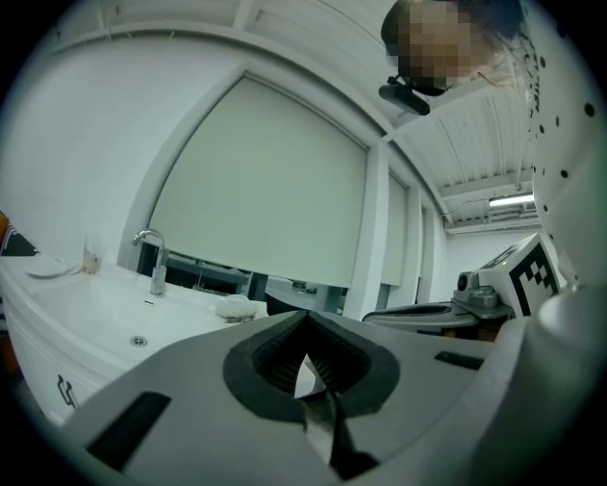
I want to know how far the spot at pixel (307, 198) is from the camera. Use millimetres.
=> I'd estimate 1021 mm.
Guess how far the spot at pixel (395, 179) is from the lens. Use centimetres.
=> About 174.0 cm.
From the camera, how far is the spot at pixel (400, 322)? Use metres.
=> I'd say 0.099 m.
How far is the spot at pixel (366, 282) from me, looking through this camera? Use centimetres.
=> Roughly 110.1 cm.
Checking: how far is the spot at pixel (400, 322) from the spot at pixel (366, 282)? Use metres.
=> My estimate is 1.119 m.
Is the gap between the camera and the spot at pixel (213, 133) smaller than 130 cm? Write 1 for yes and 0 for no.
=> 1
